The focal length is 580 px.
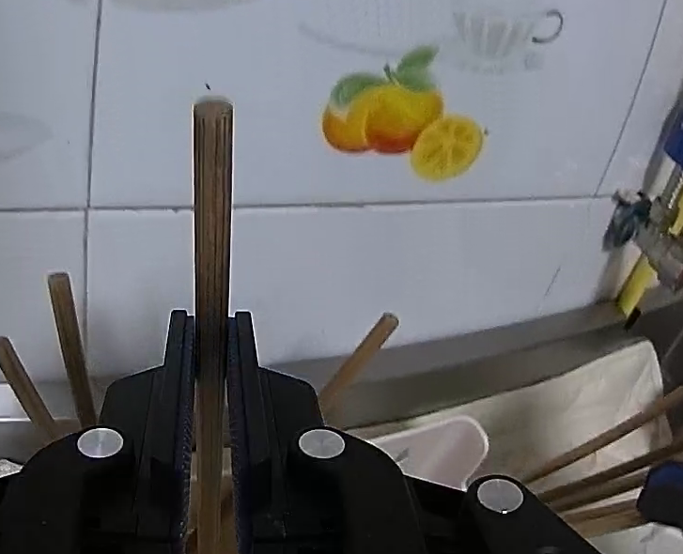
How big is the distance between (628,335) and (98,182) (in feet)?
1.610

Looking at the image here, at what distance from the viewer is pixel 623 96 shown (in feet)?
1.097

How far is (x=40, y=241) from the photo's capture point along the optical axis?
22.6 cm

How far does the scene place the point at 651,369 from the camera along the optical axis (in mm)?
559

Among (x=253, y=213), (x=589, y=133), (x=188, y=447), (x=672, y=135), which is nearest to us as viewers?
(x=188, y=447)

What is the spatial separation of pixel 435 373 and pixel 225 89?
238 millimetres

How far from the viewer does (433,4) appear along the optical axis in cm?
23.4

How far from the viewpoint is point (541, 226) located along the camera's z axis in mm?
375

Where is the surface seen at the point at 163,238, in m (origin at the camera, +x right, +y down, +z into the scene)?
(-0.080, -0.017, 0.253)

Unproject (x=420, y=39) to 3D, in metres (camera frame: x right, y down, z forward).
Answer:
(0.039, -0.104, 0.243)

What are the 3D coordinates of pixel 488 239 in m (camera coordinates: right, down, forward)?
(0.093, -0.021, 0.357)

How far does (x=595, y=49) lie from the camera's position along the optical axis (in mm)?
297

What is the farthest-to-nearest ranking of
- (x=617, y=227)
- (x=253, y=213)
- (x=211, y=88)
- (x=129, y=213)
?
(x=617, y=227) → (x=253, y=213) → (x=129, y=213) → (x=211, y=88)

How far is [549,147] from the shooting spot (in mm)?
329

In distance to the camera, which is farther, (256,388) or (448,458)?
(448,458)

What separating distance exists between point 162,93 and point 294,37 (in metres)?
0.058

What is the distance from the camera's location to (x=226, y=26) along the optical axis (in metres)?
0.202

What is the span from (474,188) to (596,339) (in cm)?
24.0

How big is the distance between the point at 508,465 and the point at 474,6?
0.366 m

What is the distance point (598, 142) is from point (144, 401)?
0.344m

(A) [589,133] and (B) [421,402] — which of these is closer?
(A) [589,133]

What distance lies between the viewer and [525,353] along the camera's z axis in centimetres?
42.3

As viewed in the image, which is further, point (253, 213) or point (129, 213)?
point (253, 213)
